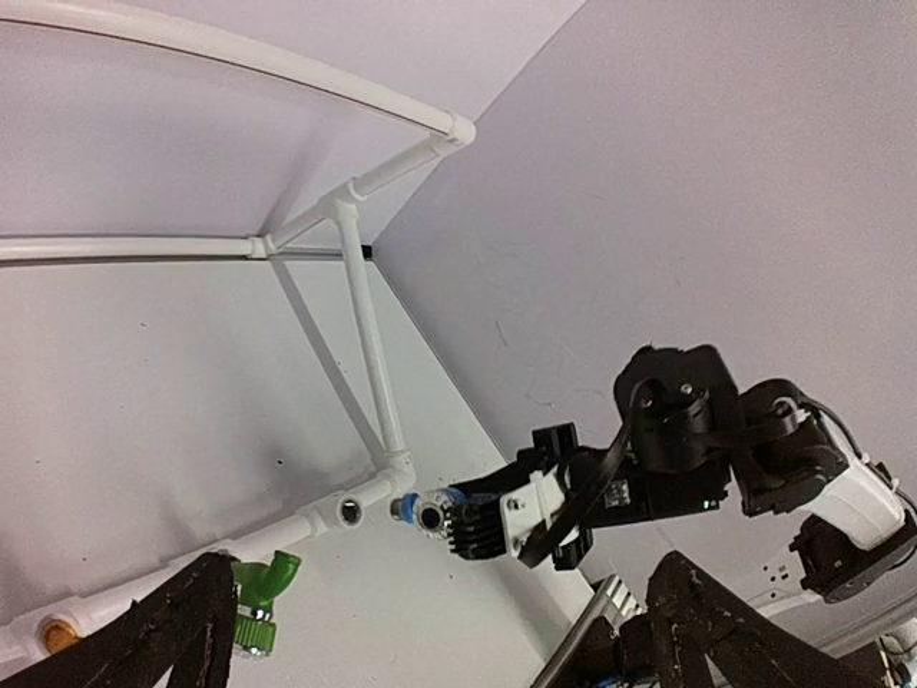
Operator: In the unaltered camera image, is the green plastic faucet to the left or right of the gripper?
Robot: left
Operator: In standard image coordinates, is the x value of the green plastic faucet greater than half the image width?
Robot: no
